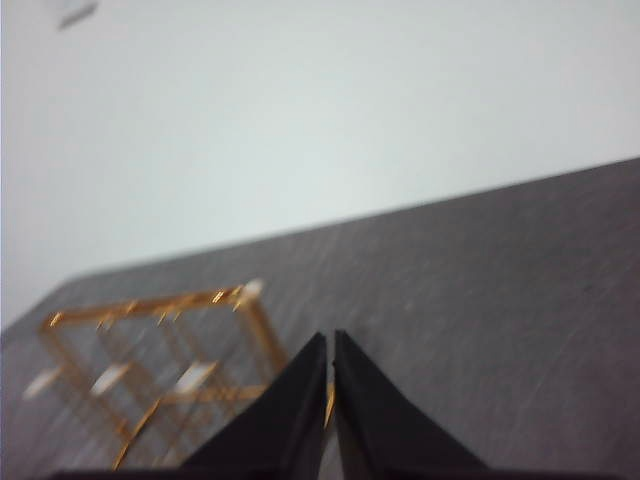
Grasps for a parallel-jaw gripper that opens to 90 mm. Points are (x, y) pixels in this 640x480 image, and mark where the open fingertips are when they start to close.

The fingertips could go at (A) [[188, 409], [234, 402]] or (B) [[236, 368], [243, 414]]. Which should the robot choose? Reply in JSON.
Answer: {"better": "A", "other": "slips"}

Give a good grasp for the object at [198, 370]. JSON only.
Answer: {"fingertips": [[188, 409], [233, 402]]}

